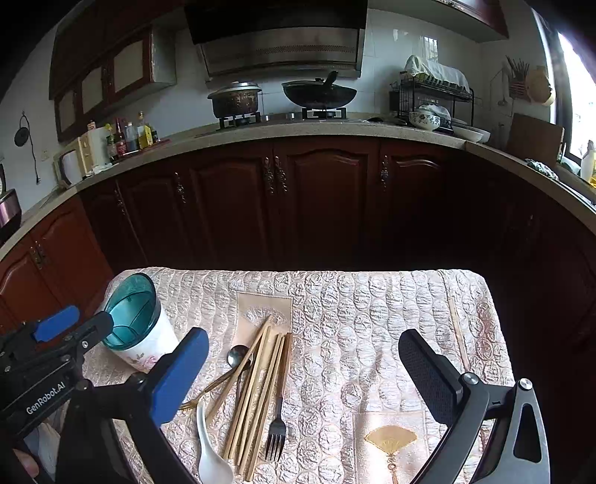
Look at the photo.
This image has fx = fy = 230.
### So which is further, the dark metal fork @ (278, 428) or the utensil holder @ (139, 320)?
the utensil holder

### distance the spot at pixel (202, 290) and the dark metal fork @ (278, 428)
11.0 inches

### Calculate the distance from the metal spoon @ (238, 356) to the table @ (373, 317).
8.8 inches

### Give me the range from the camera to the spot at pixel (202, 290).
15.9 inches

